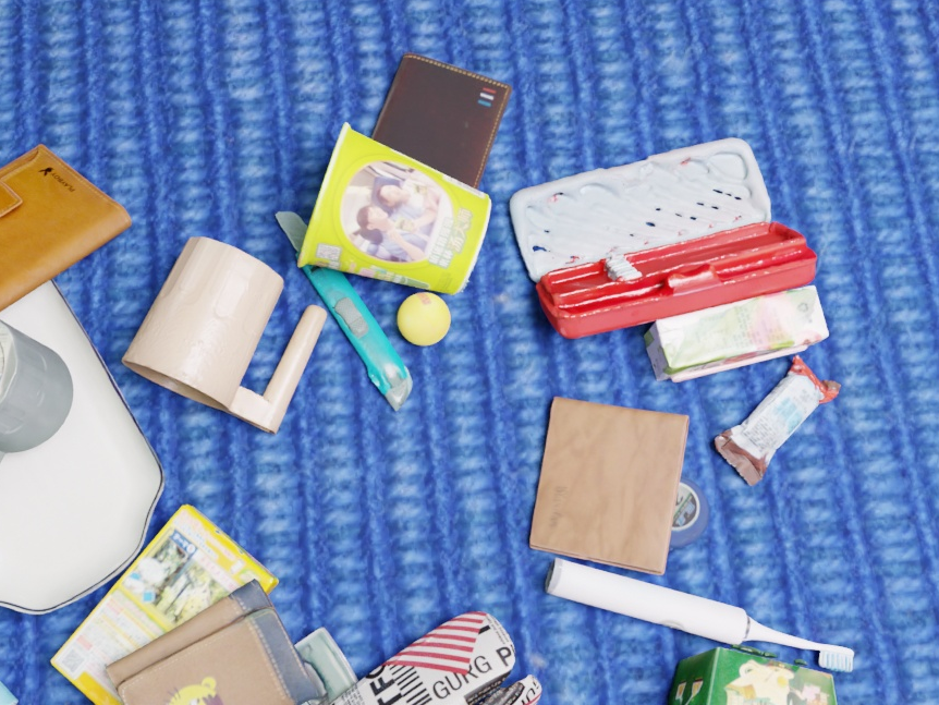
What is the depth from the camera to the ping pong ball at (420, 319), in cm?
75.6
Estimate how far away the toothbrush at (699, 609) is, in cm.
71.1
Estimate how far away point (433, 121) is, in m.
0.798
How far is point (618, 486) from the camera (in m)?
0.713
